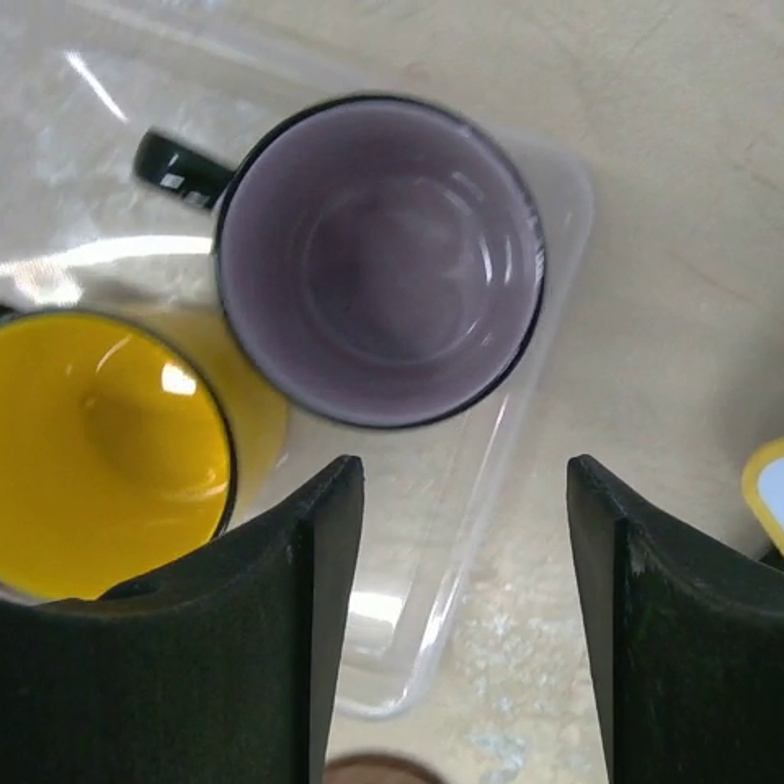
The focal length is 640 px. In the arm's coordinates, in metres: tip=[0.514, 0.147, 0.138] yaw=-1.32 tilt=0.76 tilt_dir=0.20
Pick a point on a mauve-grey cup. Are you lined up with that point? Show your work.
Mauve-grey cup: pixel (381, 252)
Going straight down, the gripper lands at: (454, 400)
Gap right in the picture: about -0.028 m
Gap up in the picture: about 0.060 m
Picture right, in the arm's axes = (cos(yaw), sin(yaw)) = (cos(-1.32), sin(-1.32)) = (0.248, -0.969)
Picture up, in the arm's axes = (-sin(yaw), cos(yaw)) = (0.969, 0.248)
Move = gap right * picture right + gap up * picture up = -0.028 * (0.248, -0.969) + 0.060 * (0.969, 0.248) = (0.051, 0.042) m
Goal = tip + move = (0.514, 0.147) + (0.051, 0.042) = (0.565, 0.189) m
Distance to move = sqrt(0.051^2 + 0.042^2) = 0.066 m
Lined up (within 0.02 m)? 0.066 >= 0.02, so no
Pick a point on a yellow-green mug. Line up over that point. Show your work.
Yellow-green mug: pixel (108, 440)
Going straight down, the gripper lands at: (454, 400)
Gap right in the picture: about -0.139 m
Gap up in the picture: about -0.013 m
Picture right, in the arm's axes = (cos(yaw), sin(yaw)) = (cos(-1.32), sin(-1.32)) = (0.248, -0.969)
Picture up, in the arm's axes = (-sin(yaw), cos(yaw)) = (0.969, 0.248)
Move = gap right * picture right + gap up * picture up = -0.139 * (0.248, -0.969) + (-0.013) * (0.969, 0.248) = (-0.047, 0.131) m
Goal = tip + move = (0.514, 0.147) + (-0.047, 0.131) = (0.467, 0.278) m
Distance to move = sqrt((-0.047)^2 + 0.131^2) = 0.139 m
Already lined up (within 0.02 m)? 0.139 >= 0.02, so no
